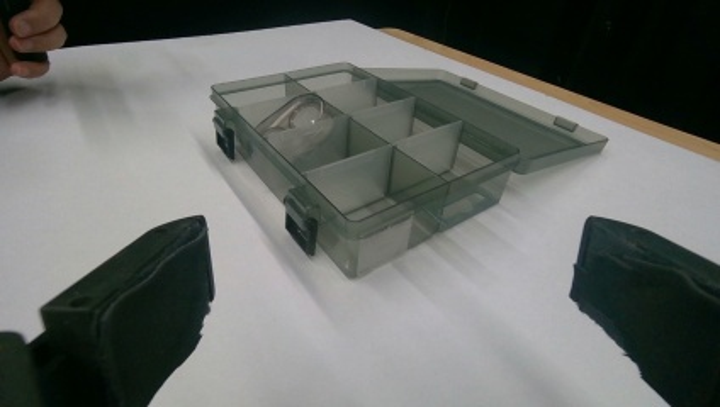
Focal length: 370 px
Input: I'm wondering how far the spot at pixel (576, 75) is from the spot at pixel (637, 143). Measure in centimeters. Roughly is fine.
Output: 110 centimeters
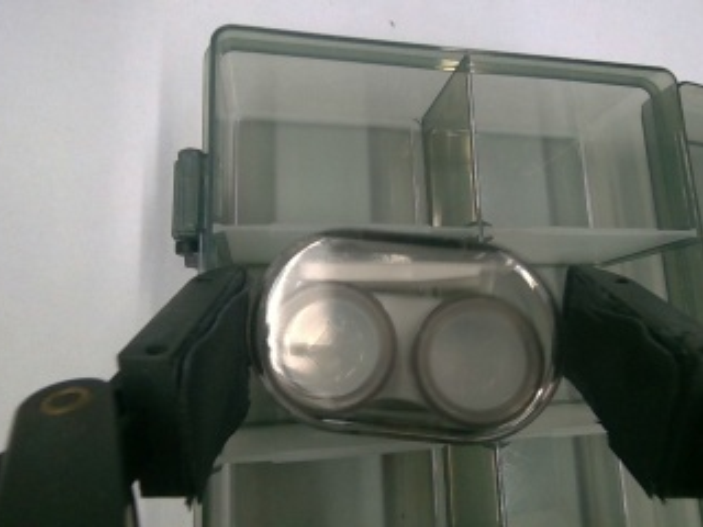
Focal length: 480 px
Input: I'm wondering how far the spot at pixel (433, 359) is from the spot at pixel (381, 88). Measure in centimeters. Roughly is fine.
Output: 8 centimeters
